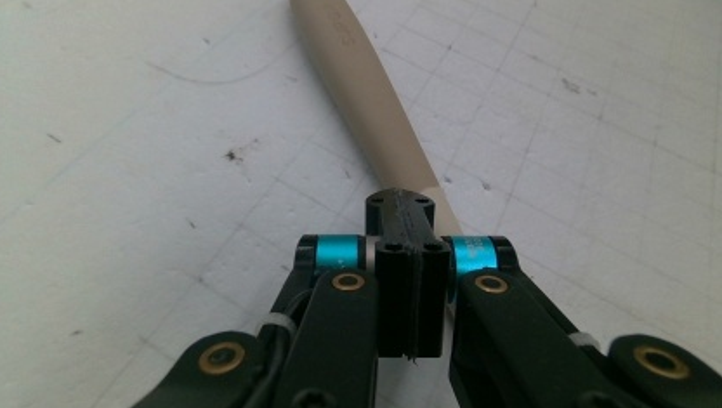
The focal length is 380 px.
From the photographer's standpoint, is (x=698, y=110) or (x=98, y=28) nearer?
(x=98, y=28)

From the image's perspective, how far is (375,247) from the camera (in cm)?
7.4

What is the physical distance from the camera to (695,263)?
0.130 meters

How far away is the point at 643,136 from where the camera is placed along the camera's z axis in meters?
0.157

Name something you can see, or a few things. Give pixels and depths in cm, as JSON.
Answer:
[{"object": "handle", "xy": [374, 110], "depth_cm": 11.4}]

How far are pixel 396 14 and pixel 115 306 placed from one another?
16.0 cm

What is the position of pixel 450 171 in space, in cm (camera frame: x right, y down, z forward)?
(3.2, -1.2, 13.5)

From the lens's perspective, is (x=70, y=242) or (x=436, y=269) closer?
(x=436, y=269)

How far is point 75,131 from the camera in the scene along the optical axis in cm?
12.4

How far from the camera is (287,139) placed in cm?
13.3

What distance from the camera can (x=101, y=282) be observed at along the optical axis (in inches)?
4.03

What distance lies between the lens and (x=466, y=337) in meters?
0.067

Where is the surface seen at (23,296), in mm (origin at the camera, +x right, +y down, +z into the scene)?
(-89, 24, 98)

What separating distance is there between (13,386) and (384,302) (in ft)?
0.300

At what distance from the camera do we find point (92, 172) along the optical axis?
117 millimetres

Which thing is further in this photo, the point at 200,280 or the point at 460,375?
the point at 200,280

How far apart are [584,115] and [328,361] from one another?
0.157 meters

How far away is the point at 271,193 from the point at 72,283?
0.059m
